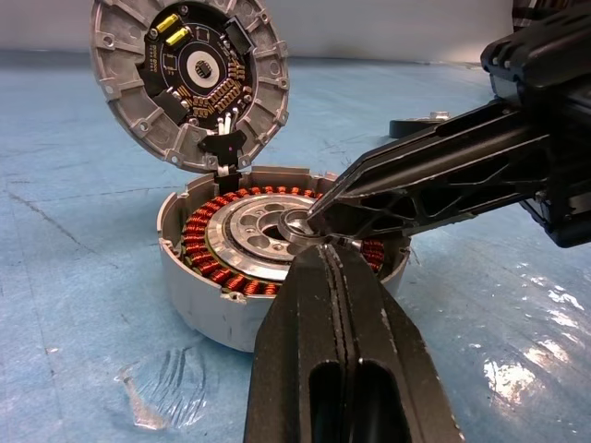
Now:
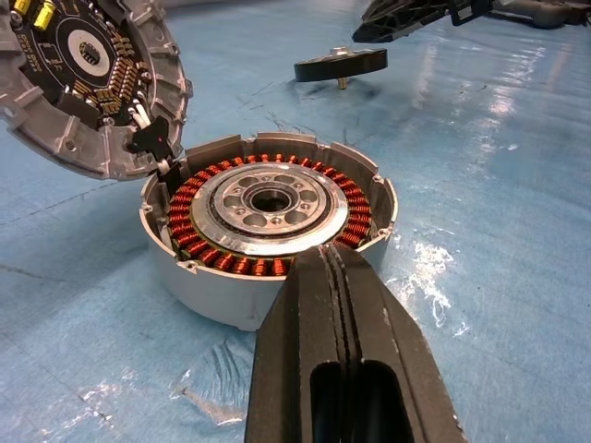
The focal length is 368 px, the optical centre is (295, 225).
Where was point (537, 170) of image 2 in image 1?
out of view
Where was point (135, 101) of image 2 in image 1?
[227, 114]
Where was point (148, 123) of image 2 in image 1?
[226, 132]
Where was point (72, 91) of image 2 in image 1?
[173, 92]
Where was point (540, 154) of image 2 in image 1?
out of view
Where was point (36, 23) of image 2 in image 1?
[167, 40]
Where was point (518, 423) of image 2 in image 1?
out of view
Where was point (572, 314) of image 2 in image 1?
out of view
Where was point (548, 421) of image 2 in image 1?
out of view
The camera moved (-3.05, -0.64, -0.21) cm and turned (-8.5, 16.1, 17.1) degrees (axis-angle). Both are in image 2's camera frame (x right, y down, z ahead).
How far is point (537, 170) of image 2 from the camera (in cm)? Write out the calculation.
Match in image 1: out of view, so can't triangulate
Depth ~ 23.5 cm
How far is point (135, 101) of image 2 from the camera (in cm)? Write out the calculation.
Match in image 1: (227, 114)
Lens distortion: small
Without the rotation = (227, 114) rotated by (8.5, -16.1, -17.1) degrees = (59, 82)
Parallax in x = 59 - 135 = -76 px
Pixels from centre = 59 - 295 = -236 px
Depth = (focal length * move right - pixels from centre * move ahead) / parallax = (368 * (-3.05) - (-236) * (-0.21)) / (-76) = (-1122.4 - 49.56) / (-76) = -1171.96 / (-76) = 15.4 cm
